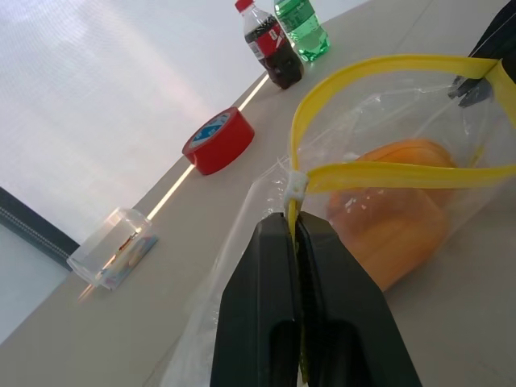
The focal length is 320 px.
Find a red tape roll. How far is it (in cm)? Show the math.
Location: (226, 135)
Edges: (193, 164), (245, 119)
Span in pixels = √((245 - 193)² + (164 - 119)²) = 69 px
Actual span ≈ 10.4 cm
Distance = focal length · actual span / span in pixels = 320 · 10.4 / 69 = 48.2 cm
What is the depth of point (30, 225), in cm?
70.8
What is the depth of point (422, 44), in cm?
35.4
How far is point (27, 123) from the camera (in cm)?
68.6
